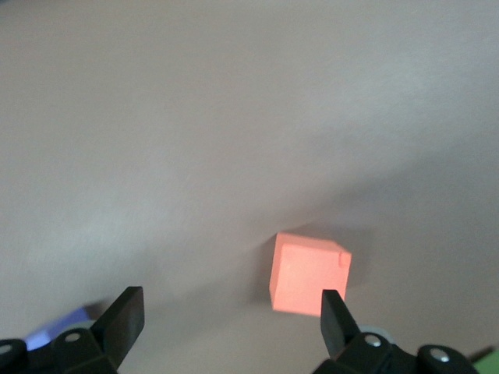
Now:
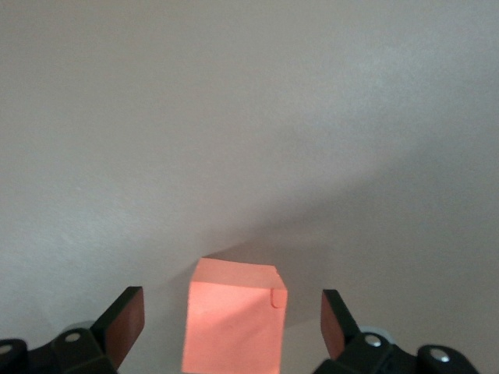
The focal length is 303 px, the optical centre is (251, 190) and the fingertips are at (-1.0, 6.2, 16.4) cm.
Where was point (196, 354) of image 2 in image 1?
[283, 296]
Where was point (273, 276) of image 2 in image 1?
[336, 247]
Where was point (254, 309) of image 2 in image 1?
[326, 267]
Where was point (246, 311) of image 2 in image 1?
[320, 268]
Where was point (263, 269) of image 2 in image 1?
[327, 242]
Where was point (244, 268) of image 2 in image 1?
[313, 241]
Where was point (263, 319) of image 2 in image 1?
[333, 274]
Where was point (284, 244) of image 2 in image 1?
[341, 224]
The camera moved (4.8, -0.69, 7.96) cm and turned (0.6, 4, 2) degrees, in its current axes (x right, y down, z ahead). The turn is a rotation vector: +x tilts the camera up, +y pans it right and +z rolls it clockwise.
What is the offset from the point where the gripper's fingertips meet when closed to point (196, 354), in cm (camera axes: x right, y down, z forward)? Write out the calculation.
In image 1: (283, 296)
Lens distortion: small
Corrected for the turn = (283, 296) rotated by (-0.6, -4, -2) degrees = (266, 298)
Parallax in x = 266 - 196 = 70 px
Pixels from centre = 266 - 251 = 15 px
Depth = (focal length * move right - pixels from centre * move ahead) / parallax = (303 * 4.8 - 15 * 7.96) / 70 = (1454.4 - 119.4) / 70 = 1335 / 70 = 19.1 cm
Right of the camera = (x - centre x) * depth / focal length = (196 - 251) * 19.1 / 303 = -3.5 cm
Down from the camera = (y - centre y) * depth / focal length = (354 - 190) * 19.1 / 303 = 10.3 cm
From the fingertips = (right, down, depth) - fingertips = (-3.5, 10.3, 19.1) - (-1.0, 6.2, 16.4) = (-2.5, 4.1, 2.7) cm
Would closing now pinch that exact spot? no
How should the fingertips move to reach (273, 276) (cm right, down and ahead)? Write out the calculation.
In image 1: (336, 247)
Lens distortion: small
Corrected for the turn = (336, 247) rotated by (-0.6, -4, -2) degrees = (316, 247)
Parallax in x = 316 - 273 = 43 px
Pixels from centre = 316 - 251 = 65 px
Depth = (focal length * move right - pixels from centre * move ahead) / parallax = (303 * 4.8 - 65 * 7.96) / 43 = (1454.4 - 517.4) / 43 = 937 / 43 = 21.8 cm
Right of the camera = (x - centre x) * depth / focal length = (273 - 251) * 21.8 / 303 = 1.6 cm
Down from the camera = (y - centre y) * depth / focal length = (276 - 190) * 21.8 / 303 = 6.2 cm
From the fingertips = (right, down, depth) - fingertips = (1.6, 6.2, 21.8) - (-1.0, 6.2, 16.4) = (2.6, 0.0, 5.4) cm
Would closing now pinch that exact spot? no
